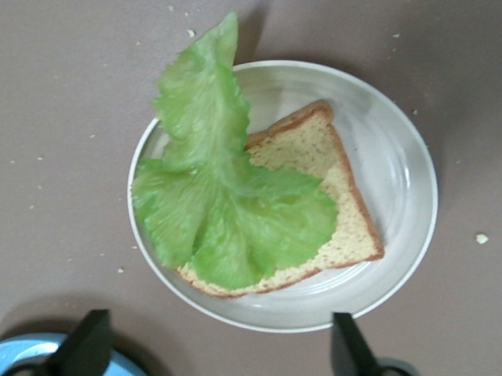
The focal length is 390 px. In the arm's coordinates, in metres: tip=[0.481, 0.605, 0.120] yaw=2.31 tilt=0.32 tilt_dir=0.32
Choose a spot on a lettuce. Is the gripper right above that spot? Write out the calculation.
Lettuce: pixel (220, 193)
Where the gripper would land: (246, 238)
Error right in the picture ≈ -0.014 m
Error up in the picture ≈ 0.028 m
Picture right, in the arm's axes = (cos(yaw), sin(yaw)) = (cos(2.31), sin(2.31)) = (-0.674, 0.739)
Picture up, in the arm's axes = (-sin(yaw), cos(yaw)) = (-0.739, -0.674)
Move = error right × picture right + error up × picture up = -0.014 × (-0.674, 0.739) + 0.028 × (-0.739, -0.674) = (-0.011, -0.029) m
Target = tip + move = (0.481, 0.605) + (-0.011, -0.029) = (0.470, 0.576) m
Distance to move = √((-0.011)² + (-0.029)²) = 0.031 m
Lined up (within 0.02 m)? 0.031 ≥ 0.02, so no
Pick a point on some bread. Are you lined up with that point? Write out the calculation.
Bread: pixel (347, 213)
Where the gripper would land: (246, 238)
Error right in the picture ≈ 0.060 m
Error up in the picture ≈ -0.004 m
Picture right, in the arm's axes = (cos(yaw), sin(yaw)) = (cos(2.31), sin(2.31)) = (-0.674, 0.739)
Picture up, in the arm's axes = (-sin(yaw), cos(yaw)) = (-0.739, -0.674)
Move = error right × picture right + error up × picture up = 0.060 × (-0.674, 0.739) + (-0.004) × (-0.739, -0.674) = (-0.037, 0.047) m
Target = tip + move = (0.481, 0.605) + (-0.037, 0.047) = (0.444, 0.652) m
Distance to move = √((-0.037)² + 0.047²) = 0.060 m
Lined up (within 0.02 m)? 0.060 ≥ 0.02, so no
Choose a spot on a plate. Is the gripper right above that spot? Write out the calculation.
Plate: pixel (415, 188)
Where the gripper would land: (246, 238)
Error right in the picture ≈ 0.103 m
Error up in the picture ≈ 0.013 m
Picture right, in the arm's axes = (cos(yaw), sin(yaw)) = (cos(2.31), sin(2.31)) = (-0.674, 0.739)
Picture up, in the arm's axes = (-sin(yaw), cos(yaw)) = (-0.739, -0.674)
Move = error right × picture right + error up × picture up = 0.103 × (-0.674, 0.739) + 0.013 × (-0.739, -0.674) = (-0.079, 0.067) m
Target = tip + move = (0.481, 0.605) + (-0.079, 0.067) = (0.402, 0.672) m
Distance to move = √((-0.079)² + 0.067²) = 0.104 m
Lined up (within 0.02 m)? 0.104 ≥ 0.02, so no
